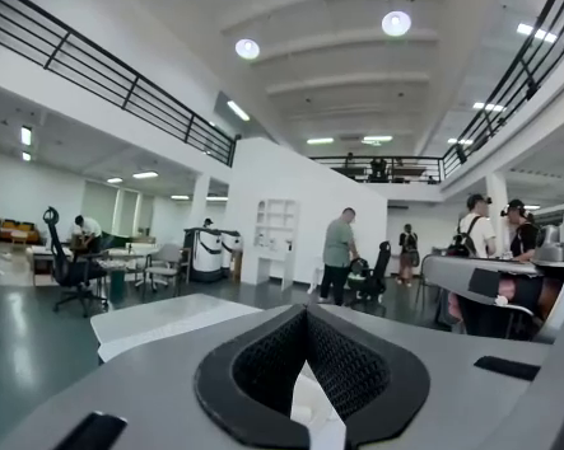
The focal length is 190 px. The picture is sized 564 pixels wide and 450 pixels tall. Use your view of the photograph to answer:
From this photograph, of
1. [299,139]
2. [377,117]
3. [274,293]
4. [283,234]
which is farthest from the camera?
[299,139]

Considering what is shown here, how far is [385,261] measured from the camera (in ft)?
8.43

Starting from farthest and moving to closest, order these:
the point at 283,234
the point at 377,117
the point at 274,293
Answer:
1. the point at 377,117
2. the point at 283,234
3. the point at 274,293

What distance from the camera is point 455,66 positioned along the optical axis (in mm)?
2397

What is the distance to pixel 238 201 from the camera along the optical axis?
455.1cm

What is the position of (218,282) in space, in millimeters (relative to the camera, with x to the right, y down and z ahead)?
(-1211, 1102, 3559)

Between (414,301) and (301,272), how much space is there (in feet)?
7.48

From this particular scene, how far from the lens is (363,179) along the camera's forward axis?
5185 mm

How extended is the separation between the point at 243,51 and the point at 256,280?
4692 millimetres

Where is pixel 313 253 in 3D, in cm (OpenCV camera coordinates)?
(64.5, 59.2, 388.6)

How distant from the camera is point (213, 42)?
11.202 feet

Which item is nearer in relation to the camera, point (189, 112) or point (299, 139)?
point (189, 112)

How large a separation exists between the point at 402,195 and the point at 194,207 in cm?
504.3

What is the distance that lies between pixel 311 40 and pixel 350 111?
2965 mm

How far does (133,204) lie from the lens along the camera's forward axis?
20.799ft

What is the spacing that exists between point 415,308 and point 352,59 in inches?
238.35

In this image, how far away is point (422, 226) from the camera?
4854 millimetres

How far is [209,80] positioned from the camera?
12.660 ft

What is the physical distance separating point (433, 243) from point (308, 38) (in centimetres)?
663.1

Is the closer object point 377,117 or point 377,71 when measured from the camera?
point 377,71

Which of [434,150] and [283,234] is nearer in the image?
[283,234]

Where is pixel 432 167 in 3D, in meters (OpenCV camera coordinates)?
(4.414, -1.679, 4.564)

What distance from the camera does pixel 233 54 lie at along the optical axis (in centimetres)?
404.6
